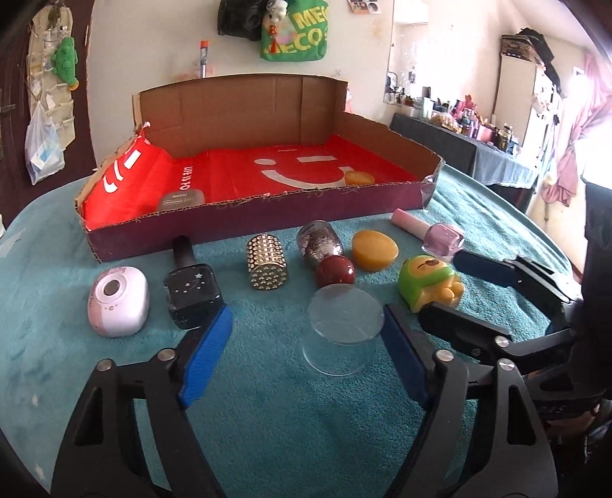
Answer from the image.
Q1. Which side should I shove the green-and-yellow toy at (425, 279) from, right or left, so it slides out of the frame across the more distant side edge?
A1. right

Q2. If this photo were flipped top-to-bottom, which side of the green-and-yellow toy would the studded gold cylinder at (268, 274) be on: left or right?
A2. left

